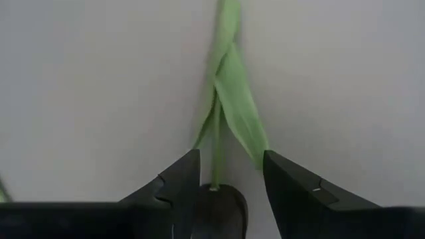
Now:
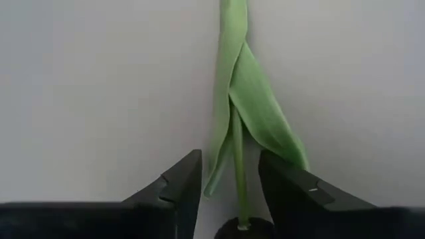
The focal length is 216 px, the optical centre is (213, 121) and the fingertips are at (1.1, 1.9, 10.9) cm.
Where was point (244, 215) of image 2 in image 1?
[215, 180]
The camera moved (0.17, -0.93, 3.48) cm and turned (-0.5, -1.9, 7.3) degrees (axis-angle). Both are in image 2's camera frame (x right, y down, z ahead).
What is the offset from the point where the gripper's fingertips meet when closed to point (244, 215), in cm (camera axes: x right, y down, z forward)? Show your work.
In image 1: (215, 180)
Lens distortion: small
Corrected for the turn = (215, 180) rotated by (0.5, 1.9, -7.3) degrees = (229, 177)
Parallax in y = 177 - 215 = -38 px
Pixels from centre = 177 - 121 = 56 px
Depth = (focal length * move down - pixels from centre * move ahead) / parallax = (216 * (-0.93) - 56 * 3.48) / (-38) = (-200.88 - 194.88) / (-38) = -395.76 / (-38) = 10.4 cm
Right of the camera = (x - centre x) * depth / focal length = (244 - 213) * 10.4 / 216 = 1.5 cm
Down from the camera = (y - centre y) * depth / focal length = (215 - 121) * 10.4 / 216 = 4.5 cm
Offset = (right, down, depth) - fingertips = (1.5, 4.5, 10.4) - (1.1, 1.9, 10.9) = (0.4, 2.6, -0.5) cm
Is that point where the fingertips would close? no
